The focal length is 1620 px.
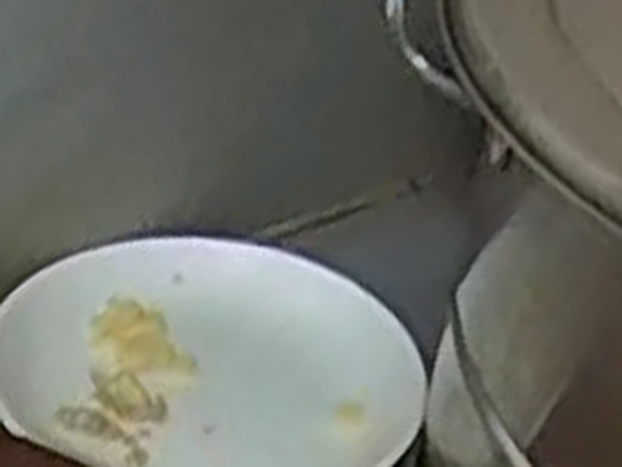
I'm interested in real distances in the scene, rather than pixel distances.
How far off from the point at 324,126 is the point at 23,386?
164 mm

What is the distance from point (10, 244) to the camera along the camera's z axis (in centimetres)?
65.8

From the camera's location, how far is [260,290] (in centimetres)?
67.2

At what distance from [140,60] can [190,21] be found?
2.6cm

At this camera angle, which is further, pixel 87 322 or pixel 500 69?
pixel 87 322

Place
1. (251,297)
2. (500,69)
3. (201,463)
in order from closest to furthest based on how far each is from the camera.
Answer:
(500,69) < (201,463) < (251,297)

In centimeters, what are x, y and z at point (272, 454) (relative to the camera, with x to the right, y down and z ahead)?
(-1.4, 8.3, 60.3)

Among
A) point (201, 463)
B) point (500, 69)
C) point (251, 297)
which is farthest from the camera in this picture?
point (251, 297)

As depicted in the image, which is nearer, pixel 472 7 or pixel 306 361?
pixel 472 7

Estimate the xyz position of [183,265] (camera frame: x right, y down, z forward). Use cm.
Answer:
(-5.4, 1.3, 68.1)

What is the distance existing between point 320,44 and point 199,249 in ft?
0.332

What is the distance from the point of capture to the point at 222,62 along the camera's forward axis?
650mm

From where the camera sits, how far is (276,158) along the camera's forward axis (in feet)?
2.205

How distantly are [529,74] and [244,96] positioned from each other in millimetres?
209

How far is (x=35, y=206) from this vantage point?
656mm

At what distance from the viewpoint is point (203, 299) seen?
67.2 centimetres

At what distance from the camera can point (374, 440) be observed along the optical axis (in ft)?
2.010

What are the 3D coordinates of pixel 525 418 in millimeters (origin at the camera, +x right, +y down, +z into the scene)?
(67, 58, 513)

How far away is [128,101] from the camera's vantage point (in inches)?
25.68

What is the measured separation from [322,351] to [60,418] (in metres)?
0.112

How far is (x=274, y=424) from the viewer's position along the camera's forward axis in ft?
2.025
